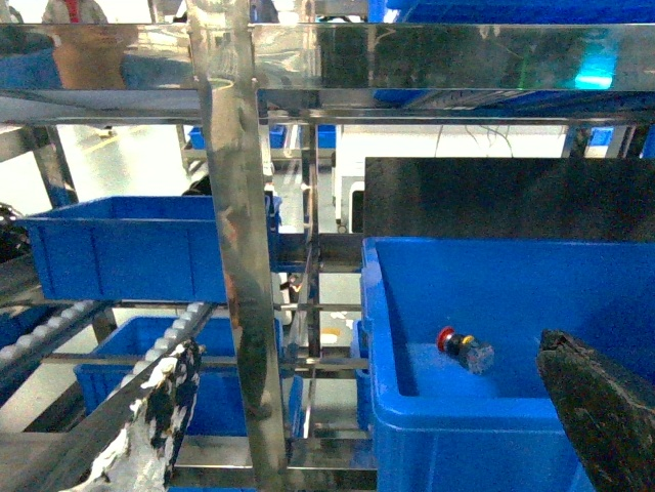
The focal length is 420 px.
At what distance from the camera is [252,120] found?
0.851 feet

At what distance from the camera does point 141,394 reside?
0.077 metres

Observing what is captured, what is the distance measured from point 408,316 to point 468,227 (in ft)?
0.495

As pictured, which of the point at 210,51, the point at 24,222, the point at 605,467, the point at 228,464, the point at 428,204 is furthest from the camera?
the point at 24,222

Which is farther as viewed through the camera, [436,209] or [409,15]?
[436,209]

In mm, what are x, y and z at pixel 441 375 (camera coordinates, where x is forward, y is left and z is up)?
(548, -135, -157)

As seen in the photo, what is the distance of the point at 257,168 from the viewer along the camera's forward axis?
0.275m

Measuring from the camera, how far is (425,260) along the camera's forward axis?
57.2 centimetres

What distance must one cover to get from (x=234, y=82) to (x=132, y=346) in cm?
113.4

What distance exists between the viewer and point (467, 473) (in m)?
0.286

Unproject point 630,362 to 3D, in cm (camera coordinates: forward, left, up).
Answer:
(57.6, -40.4, -14.7)

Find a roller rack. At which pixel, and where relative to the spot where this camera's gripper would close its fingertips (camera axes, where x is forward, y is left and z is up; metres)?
(60,338), offset (0.598, 0.477, -0.116)

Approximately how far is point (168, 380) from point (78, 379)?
1.076m

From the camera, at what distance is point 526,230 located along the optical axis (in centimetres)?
57.5

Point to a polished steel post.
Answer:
[242,256]

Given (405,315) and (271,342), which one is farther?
(405,315)

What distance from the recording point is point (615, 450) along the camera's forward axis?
0.255ft

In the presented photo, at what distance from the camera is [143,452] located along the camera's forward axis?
0.076 meters

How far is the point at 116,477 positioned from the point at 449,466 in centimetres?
26.5
